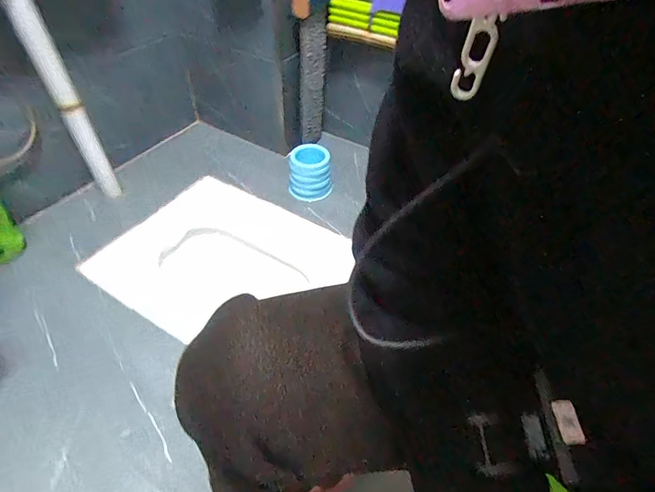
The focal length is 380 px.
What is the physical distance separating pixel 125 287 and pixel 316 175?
0.570 m

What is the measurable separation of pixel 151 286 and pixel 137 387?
0.367 meters

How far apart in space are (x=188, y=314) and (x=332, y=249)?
44.9 centimetres

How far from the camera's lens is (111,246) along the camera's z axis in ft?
3.050

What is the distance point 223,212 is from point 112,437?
60.6 cm

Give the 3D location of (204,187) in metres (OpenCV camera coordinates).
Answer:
(-0.359, -0.169, 1.102)

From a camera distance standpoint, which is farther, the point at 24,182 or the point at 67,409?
the point at 24,182

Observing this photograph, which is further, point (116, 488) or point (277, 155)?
point (277, 155)

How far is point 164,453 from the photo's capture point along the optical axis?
0.634 metres

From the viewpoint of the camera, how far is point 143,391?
675 millimetres

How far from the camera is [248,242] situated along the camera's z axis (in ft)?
3.584

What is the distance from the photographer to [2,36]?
728 millimetres

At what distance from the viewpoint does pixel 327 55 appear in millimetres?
1057

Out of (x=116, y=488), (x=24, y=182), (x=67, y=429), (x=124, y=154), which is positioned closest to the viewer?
(x=116, y=488)

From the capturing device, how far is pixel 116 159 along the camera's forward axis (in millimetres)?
1107

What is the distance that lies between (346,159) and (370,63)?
0.292m

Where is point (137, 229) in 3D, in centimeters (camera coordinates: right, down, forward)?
(-49.6, -4.4, 98.7)

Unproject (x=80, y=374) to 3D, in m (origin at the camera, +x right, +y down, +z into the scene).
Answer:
(-0.463, 0.241, 0.709)

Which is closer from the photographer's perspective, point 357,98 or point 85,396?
point 85,396

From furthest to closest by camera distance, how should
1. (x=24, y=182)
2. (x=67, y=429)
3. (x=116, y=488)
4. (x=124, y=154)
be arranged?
(x=124, y=154) > (x=24, y=182) > (x=67, y=429) > (x=116, y=488)

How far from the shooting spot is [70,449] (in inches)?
25.17

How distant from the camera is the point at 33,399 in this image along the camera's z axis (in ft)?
2.321

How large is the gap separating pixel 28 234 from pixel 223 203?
48.3cm
